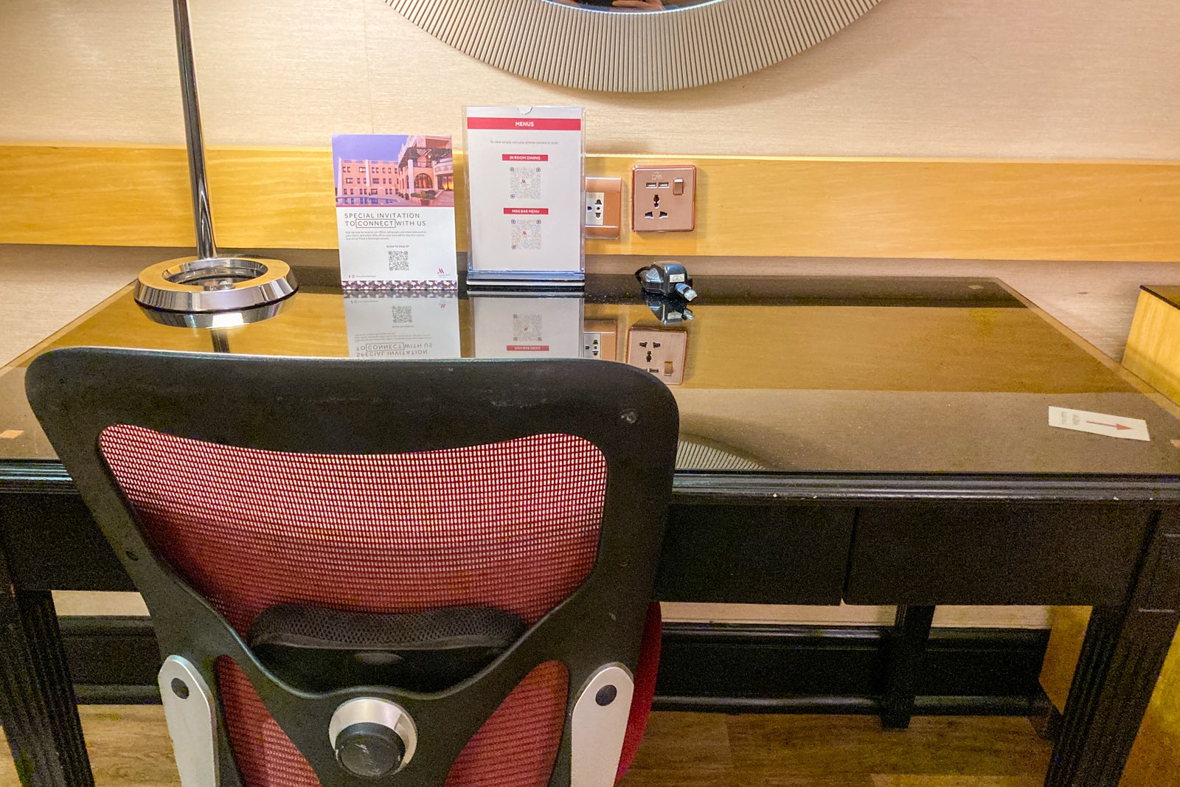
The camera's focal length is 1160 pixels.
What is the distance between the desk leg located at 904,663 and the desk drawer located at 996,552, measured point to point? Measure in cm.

Roughly 61.5cm in a straight line.

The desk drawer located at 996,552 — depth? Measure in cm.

About 108.8cm.

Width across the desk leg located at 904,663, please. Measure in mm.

roughly 46mm

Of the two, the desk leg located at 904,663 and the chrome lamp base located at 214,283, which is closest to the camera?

The chrome lamp base, by the look of it.

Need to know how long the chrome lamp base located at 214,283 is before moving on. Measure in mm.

I'd say 192mm.

